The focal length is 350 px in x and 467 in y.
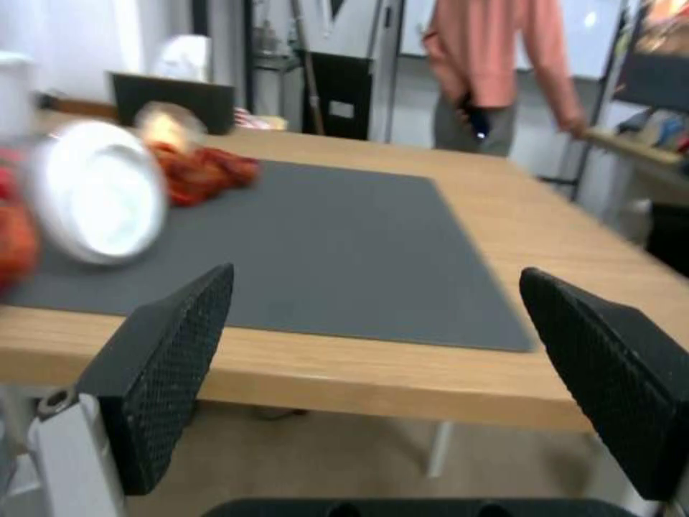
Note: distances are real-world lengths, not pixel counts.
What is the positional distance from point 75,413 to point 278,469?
1.104 meters

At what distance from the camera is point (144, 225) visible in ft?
1.010

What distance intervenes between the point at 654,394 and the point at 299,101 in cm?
295.5

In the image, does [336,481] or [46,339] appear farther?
[336,481]

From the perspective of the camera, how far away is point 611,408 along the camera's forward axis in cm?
8.4

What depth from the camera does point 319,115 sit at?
110.78 inches

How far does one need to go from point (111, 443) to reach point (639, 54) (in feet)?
5.017

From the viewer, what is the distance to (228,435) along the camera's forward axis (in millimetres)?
1123

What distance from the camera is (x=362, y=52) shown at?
2.670 m

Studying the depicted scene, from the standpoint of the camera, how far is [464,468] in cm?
112.3

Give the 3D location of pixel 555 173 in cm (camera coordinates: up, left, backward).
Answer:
(56.8, -182.8, -303.2)

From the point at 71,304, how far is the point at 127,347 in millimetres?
247

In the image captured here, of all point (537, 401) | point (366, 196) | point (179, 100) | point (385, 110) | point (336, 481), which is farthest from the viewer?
point (385, 110)

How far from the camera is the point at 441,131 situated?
1570 mm

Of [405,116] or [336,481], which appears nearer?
[336,481]

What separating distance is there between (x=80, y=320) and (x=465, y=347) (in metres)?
0.285

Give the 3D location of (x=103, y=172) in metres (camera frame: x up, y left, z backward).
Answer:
(0.053, 0.195, -0.279)

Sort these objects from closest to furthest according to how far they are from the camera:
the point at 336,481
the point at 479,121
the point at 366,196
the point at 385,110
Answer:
the point at 366,196 < the point at 336,481 < the point at 479,121 < the point at 385,110

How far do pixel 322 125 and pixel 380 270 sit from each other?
2651mm

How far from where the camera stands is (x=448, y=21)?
136.6 centimetres

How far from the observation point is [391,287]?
0.325m

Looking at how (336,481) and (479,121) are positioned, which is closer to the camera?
(336,481)

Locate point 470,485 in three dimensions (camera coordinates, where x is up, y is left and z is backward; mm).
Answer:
(-523, -383, -1075)
